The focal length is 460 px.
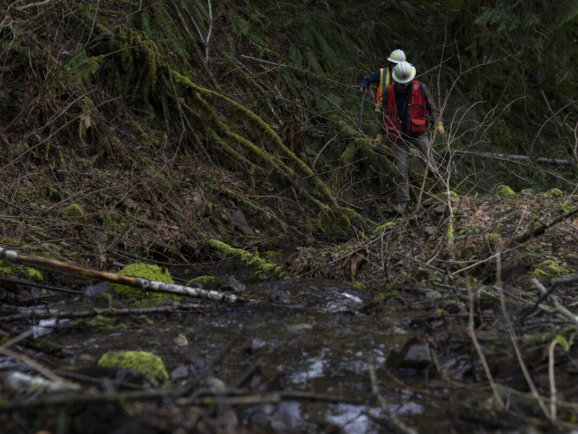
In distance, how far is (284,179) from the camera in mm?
6867

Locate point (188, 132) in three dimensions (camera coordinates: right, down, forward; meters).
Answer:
(-1.54, -1.30, 6.99)

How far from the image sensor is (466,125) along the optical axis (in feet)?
32.5

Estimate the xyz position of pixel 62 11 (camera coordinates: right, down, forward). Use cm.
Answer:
(-297, -269, 593)

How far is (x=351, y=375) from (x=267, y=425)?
2.42 feet

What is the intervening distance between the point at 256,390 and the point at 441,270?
2.40m

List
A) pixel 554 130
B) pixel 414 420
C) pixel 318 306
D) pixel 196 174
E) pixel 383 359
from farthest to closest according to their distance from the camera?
pixel 554 130 → pixel 196 174 → pixel 318 306 → pixel 383 359 → pixel 414 420

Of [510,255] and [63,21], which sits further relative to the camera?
[63,21]

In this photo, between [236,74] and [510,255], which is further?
[236,74]

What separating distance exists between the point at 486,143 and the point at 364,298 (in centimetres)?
647

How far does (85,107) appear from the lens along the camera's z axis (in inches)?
240

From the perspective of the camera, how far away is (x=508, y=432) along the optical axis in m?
1.87

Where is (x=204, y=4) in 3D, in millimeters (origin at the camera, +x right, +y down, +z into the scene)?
(-1645, -4135, 8859)

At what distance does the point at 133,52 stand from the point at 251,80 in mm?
2372

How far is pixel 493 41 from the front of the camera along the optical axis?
336 inches

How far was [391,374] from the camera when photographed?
2.57 m

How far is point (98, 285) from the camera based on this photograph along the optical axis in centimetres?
403

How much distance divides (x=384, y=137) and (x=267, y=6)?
202 inches

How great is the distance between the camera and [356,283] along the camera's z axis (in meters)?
4.70

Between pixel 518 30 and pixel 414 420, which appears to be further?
pixel 518 30

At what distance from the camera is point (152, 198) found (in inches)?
234

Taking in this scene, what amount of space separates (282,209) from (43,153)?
333 cm

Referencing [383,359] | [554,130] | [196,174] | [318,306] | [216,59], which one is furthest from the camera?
[554,130]
